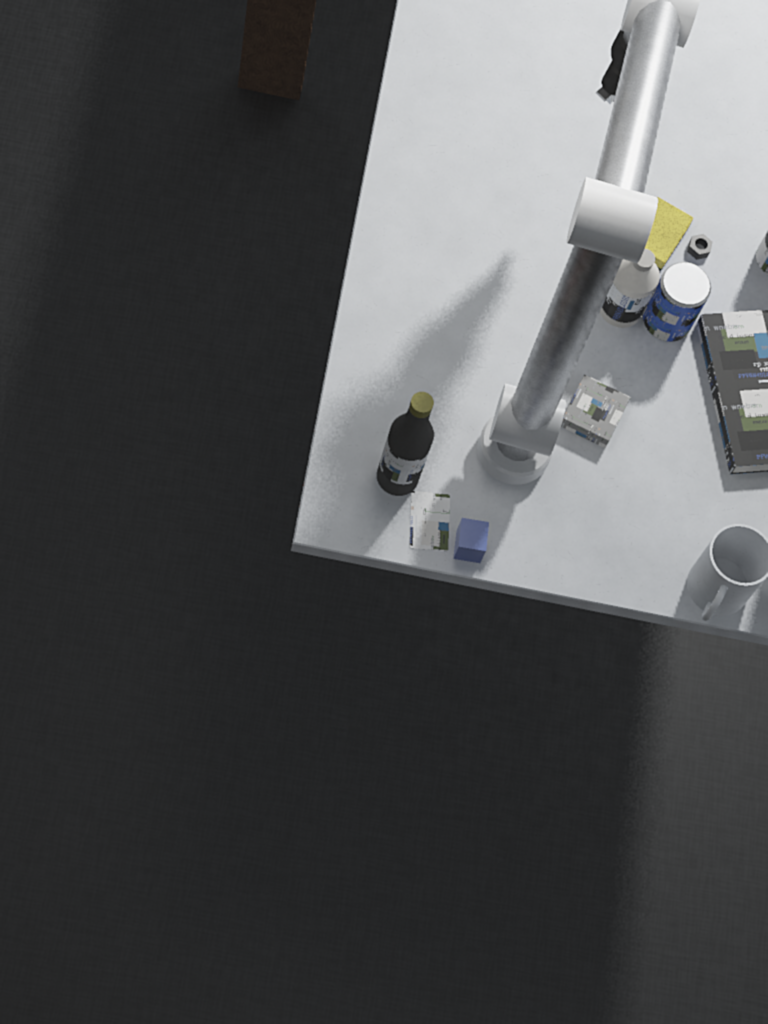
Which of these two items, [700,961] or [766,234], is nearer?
[766,234]

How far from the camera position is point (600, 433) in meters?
2.858

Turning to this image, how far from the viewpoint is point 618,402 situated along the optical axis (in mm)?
2882

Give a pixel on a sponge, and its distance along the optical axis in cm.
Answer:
[667,231], 301.1 cm

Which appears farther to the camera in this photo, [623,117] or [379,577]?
[379,577]

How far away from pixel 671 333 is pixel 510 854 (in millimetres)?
1099

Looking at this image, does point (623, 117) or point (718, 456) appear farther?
point (718, 456)

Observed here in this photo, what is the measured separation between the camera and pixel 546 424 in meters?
2.725

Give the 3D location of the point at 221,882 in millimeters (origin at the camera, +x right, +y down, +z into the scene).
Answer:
(-280, 639, 3499)

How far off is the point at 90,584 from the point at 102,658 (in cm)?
14.4

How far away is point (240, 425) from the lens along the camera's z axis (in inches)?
151.73

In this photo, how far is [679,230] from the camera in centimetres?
301.5

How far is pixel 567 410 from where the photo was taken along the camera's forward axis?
2.866 m

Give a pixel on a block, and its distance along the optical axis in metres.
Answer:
(471, 540), 2.744 metres

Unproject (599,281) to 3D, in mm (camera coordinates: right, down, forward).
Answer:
(256, -274, 2411)

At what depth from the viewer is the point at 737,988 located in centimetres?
354.4

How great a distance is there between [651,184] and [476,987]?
55.07 inches

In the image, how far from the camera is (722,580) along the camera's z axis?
270.2cm

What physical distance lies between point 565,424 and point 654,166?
1.576ft
